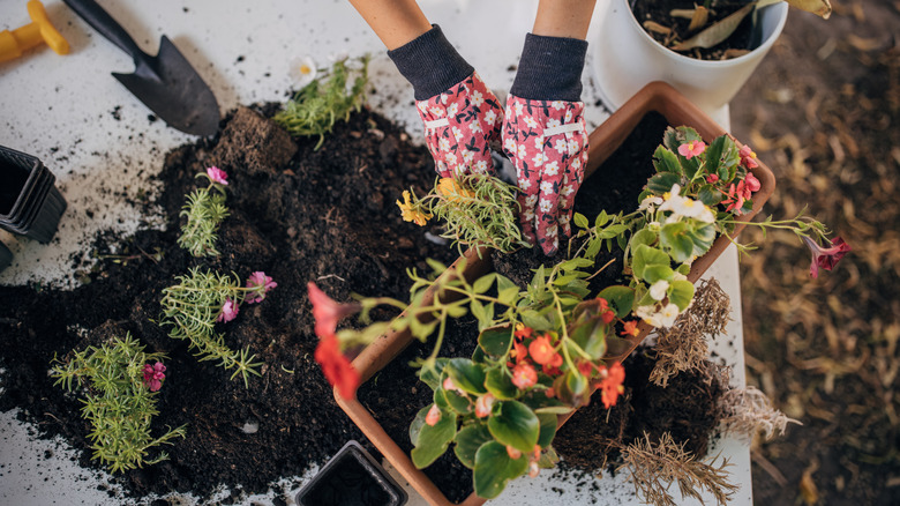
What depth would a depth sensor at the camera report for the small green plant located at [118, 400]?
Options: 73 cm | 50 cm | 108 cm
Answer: 73 cm
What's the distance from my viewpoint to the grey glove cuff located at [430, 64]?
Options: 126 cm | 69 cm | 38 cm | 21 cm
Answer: 69 cm
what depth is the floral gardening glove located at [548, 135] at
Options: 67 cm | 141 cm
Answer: 67 cm
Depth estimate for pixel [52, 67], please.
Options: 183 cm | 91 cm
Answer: 91 cm
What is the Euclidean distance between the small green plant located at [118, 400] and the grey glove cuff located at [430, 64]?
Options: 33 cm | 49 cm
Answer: 49 cm
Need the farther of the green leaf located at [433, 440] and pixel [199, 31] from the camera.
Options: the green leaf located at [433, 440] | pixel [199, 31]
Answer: pixel [199, 31]
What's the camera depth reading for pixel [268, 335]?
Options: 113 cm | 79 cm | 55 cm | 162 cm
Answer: 79 cm
